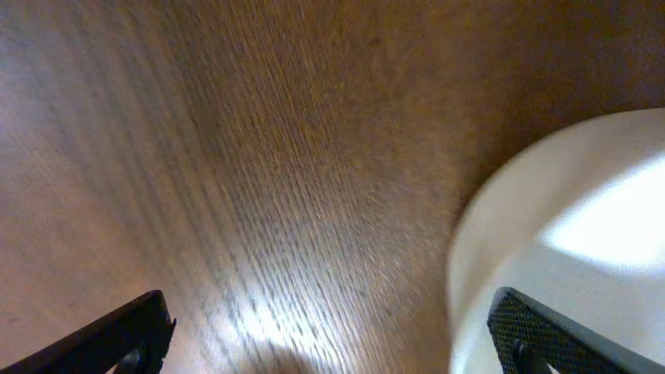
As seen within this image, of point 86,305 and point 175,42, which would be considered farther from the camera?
point 86,305

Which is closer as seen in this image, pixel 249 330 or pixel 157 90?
pixel 157 90

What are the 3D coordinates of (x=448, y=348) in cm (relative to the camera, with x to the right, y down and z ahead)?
(4.8, 6.7, 14.1)

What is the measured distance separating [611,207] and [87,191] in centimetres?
17.6

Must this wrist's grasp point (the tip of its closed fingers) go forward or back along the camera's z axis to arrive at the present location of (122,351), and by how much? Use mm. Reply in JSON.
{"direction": "back", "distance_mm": 21}

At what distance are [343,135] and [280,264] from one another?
5.5 centimetres

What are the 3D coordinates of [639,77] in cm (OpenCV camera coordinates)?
(8.8, -3.2, 9.7)

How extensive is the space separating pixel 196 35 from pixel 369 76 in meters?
0.051

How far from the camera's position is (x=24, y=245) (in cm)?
12.8

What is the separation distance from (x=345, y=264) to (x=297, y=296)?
0.024m

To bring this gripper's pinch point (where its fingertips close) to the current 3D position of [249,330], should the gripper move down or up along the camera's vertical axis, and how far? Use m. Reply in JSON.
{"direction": "down", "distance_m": 0.026}

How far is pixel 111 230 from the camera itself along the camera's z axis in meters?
0.123

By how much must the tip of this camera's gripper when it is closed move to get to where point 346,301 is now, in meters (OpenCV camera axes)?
(0.006, 0.011, 0.037)

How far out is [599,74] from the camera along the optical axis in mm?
97

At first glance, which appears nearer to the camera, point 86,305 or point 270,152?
point 270,152

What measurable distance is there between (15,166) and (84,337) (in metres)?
0.086

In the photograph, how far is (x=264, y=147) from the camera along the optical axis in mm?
109

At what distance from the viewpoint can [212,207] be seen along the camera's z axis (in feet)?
0.388

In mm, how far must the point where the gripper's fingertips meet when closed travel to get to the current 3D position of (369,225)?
34

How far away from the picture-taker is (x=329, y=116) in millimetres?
104

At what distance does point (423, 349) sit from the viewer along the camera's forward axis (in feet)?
0.464

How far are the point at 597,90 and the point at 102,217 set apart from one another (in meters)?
0.169

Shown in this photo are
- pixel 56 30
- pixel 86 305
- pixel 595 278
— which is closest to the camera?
pixel 56 30

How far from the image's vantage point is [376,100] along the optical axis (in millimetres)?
102

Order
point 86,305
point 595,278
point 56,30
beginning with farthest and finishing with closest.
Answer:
point 86,305 > point 595,278 > point 56,30

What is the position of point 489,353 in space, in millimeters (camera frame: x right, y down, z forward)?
(61, 65, 131)

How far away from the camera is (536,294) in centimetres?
12.2
